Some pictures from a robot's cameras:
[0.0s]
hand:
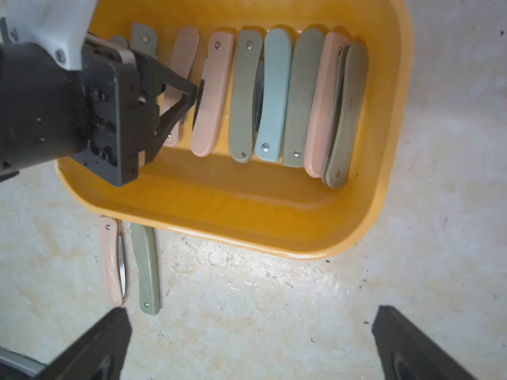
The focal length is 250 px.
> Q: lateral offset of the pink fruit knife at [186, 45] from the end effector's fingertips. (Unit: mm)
left by 60
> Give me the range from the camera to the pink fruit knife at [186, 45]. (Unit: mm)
215
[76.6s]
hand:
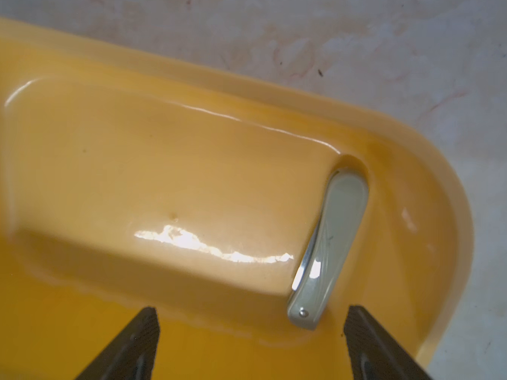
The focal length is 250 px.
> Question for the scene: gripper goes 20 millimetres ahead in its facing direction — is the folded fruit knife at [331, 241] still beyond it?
Yes
